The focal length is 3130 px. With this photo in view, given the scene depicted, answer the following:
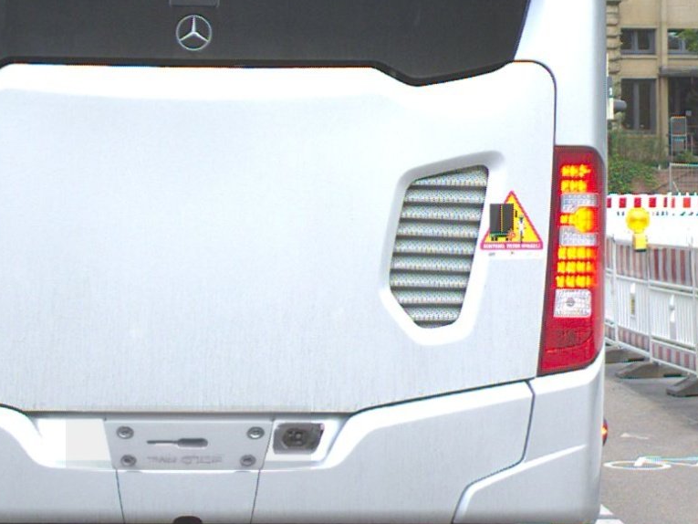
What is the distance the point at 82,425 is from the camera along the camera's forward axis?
9.20m

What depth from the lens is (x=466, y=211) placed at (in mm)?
9192

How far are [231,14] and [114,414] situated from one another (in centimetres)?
121

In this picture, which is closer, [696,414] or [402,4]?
[402,4]

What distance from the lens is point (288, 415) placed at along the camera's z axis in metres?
9.18

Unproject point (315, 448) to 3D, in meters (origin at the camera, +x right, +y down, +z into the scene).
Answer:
(-0.10, 0.54, 9.21)

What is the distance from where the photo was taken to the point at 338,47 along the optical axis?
915 cm

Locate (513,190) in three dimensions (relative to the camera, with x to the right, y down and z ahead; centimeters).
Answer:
(49, -21, 923)

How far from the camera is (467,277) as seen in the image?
9214 millimetres

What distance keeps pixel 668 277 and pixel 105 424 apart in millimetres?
15870

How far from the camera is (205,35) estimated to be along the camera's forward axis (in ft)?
30.1

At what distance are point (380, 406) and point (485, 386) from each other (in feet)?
1.04

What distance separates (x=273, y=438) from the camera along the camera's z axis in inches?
369

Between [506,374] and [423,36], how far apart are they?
1017 mm

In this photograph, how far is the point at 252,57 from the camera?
9.14 metres

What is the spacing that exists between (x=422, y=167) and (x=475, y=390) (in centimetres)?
67

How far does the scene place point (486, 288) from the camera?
9.27 meters

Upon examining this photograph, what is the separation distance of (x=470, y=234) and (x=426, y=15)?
66 centimetres

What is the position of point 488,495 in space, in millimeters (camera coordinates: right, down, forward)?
(410, 679, 9194)
